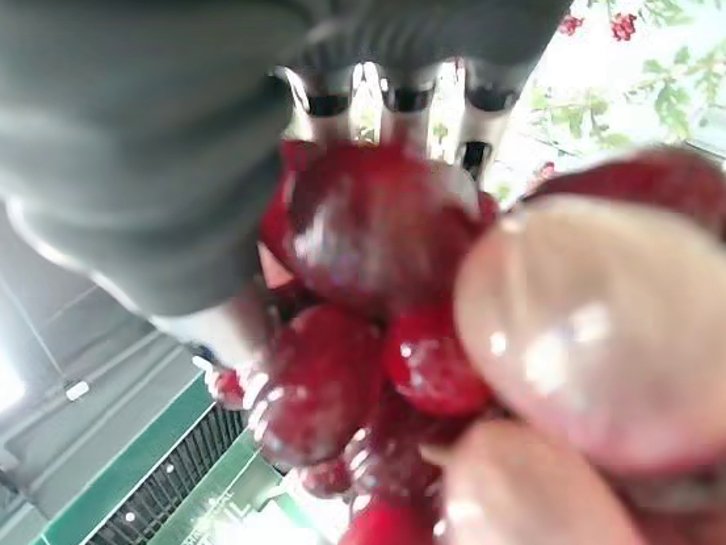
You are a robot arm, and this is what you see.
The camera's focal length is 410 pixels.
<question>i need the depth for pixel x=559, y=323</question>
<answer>Roughly 89 mm.</answer>
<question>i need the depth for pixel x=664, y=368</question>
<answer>Roughly 81 mm.</answer>
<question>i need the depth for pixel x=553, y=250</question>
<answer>Roughly 94 mm.</answer>
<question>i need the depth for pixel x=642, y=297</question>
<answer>Roughly 82 mm.</answer>
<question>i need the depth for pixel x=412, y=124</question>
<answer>Roughly 138 mm.</answer>
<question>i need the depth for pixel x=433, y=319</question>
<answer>Roughly 113 mm.</answer>
